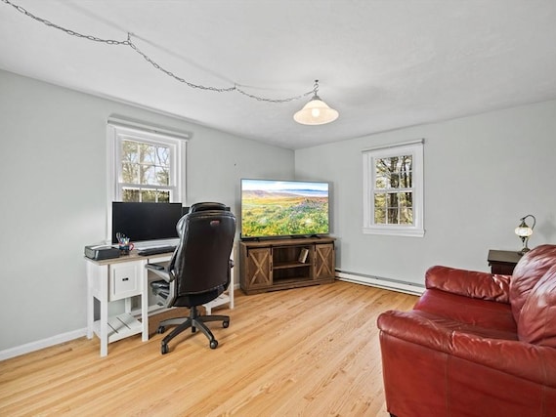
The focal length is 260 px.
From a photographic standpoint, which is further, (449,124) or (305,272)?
(305,272)

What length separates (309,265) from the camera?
420 centimetres

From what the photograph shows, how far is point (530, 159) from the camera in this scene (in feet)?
9.59

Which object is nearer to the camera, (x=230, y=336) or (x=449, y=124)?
(x=230, y=336)

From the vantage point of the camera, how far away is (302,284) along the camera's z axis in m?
4.01

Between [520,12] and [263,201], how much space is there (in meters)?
3.21

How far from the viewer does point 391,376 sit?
4.31ft

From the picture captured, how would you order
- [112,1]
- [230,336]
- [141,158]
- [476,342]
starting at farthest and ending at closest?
[141,158], [230,336], [112,1], [476,342]

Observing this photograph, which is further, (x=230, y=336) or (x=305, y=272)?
(x=305, y=272)

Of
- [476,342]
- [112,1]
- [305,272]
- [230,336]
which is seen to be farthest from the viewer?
[305,272]

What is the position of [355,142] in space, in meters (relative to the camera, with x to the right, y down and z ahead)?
(1.31, -1.12, 4.34)

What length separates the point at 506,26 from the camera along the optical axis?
5.40 ft

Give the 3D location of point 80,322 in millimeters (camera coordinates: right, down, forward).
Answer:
(-1925, 1117, 2525)

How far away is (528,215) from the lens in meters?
2.90

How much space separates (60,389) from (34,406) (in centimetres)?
16

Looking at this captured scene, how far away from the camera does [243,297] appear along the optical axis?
11.8 feet

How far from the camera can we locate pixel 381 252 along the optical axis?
406 cm

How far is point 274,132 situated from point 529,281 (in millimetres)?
3321

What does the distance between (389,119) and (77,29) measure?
10.8 ft

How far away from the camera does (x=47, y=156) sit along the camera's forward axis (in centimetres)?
236

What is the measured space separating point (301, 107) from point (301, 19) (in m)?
1.41

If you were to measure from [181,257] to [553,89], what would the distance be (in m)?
3.90

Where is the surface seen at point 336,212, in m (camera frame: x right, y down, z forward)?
(1.06, 0.07, 4.60)
